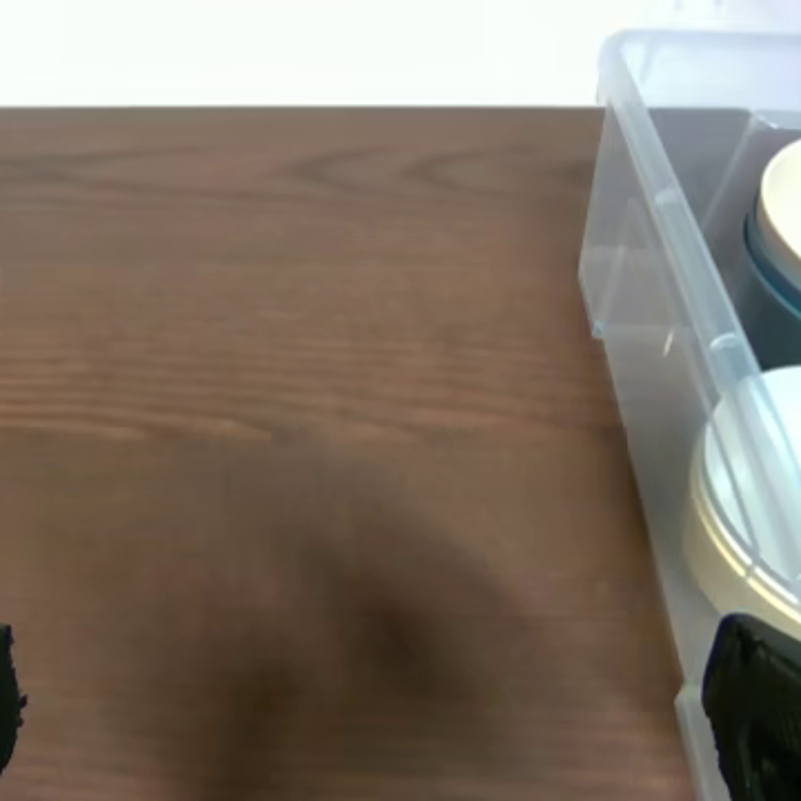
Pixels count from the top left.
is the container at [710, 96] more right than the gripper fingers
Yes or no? Yes.
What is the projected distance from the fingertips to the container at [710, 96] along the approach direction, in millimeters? 356
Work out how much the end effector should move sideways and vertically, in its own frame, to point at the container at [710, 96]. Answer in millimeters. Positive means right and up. [201, 50]
